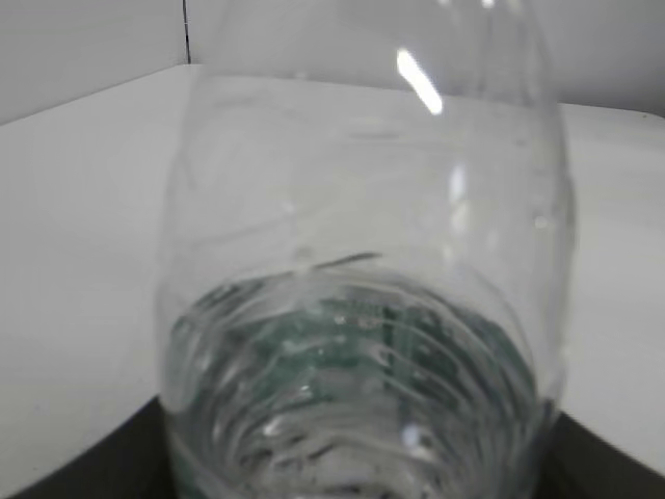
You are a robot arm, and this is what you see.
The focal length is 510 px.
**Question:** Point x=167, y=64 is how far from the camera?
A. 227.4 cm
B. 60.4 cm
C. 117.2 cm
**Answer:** B

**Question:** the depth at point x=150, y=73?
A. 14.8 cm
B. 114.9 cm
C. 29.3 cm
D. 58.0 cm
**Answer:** D

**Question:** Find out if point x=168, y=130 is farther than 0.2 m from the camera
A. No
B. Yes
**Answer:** B

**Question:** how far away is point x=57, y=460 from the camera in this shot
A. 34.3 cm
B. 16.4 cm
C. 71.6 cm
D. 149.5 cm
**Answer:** B

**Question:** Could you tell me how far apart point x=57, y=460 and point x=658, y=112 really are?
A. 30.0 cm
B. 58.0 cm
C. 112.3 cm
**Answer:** B

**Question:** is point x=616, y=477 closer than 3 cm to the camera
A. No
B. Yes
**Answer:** A

